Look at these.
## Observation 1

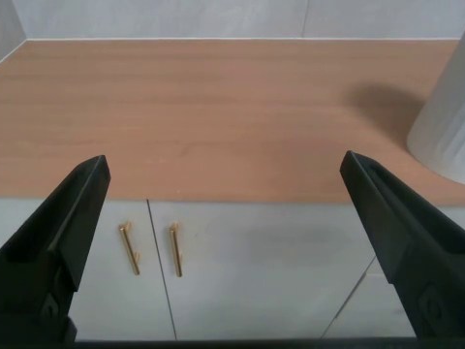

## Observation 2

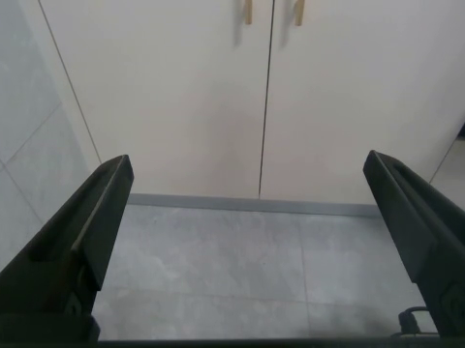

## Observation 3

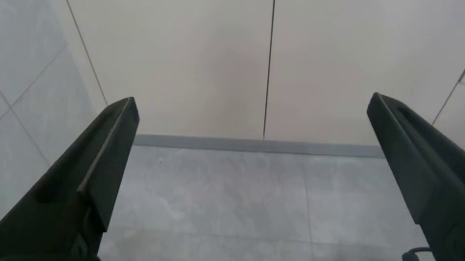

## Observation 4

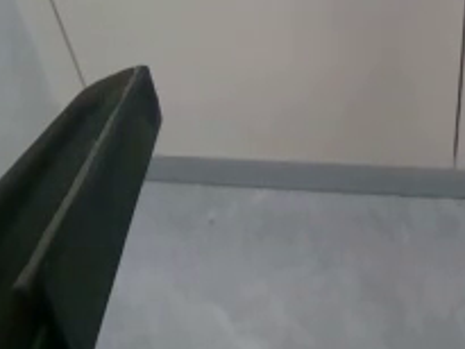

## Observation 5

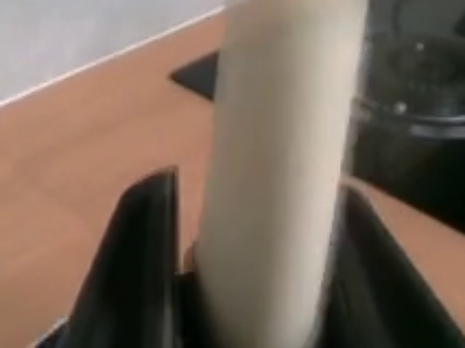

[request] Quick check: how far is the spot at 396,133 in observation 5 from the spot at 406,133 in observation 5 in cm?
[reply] 1 centimeter
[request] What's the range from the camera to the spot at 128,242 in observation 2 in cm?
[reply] 93 centimeters
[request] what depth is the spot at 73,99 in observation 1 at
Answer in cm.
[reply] 62 centimeters
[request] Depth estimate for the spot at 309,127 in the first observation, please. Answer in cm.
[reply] 57 centimeters
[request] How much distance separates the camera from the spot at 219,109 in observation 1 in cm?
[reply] 61 centimeters
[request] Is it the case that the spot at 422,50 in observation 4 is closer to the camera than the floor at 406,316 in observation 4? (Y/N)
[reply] Y
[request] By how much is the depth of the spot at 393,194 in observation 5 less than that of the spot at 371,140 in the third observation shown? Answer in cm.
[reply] 25 centimeters
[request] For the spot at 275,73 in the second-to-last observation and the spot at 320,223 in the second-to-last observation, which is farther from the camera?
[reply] the spot at 320,223 in the second-to-last observation
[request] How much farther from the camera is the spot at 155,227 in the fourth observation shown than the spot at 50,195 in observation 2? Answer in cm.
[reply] 38 centimeters
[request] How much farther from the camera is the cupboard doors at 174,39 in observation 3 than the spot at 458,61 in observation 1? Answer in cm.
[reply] 22 centimeters
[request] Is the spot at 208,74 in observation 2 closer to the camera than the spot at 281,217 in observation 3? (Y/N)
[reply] Y
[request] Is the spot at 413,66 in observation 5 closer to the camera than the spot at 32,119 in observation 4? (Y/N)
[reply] Y
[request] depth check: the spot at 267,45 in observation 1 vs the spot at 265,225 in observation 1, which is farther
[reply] the spot at 267,45 in observation 1
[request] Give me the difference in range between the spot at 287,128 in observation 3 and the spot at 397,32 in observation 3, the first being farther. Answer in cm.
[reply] 23 centimeters
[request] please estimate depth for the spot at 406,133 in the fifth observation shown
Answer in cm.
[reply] 66 centimeters
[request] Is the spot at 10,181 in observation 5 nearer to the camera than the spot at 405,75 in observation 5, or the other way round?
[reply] the spot at 10,181 in observation 5
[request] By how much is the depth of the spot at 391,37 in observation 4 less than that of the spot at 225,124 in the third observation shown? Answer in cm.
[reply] 13 centimeters
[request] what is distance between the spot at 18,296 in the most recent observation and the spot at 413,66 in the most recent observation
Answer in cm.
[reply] 46 centimeters
